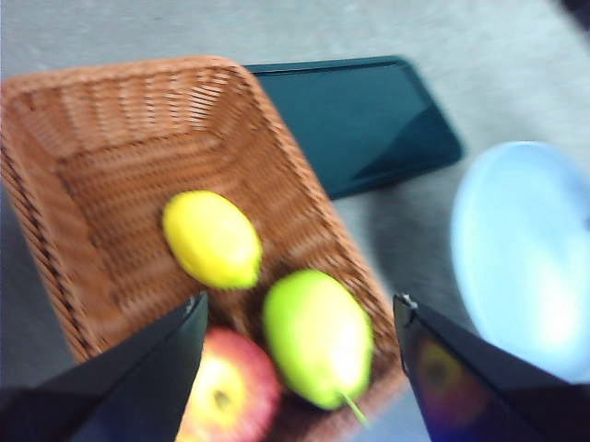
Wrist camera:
Where is the basket at x=55, y=138 left-right relative to the gripper fingers, and how far in inches? Roughly is fine. Reply in plain English. -> Looks like 7 inches left.
Are the gripper fingertips closer than 3 inches to the green apple at x=318, y=336? -> No
How far does the arm still need to advance before the fingertips are even with the basket at x=55, y=138 in inches? Roughly is fine. Reply in plain English. -> It's 8 inches.
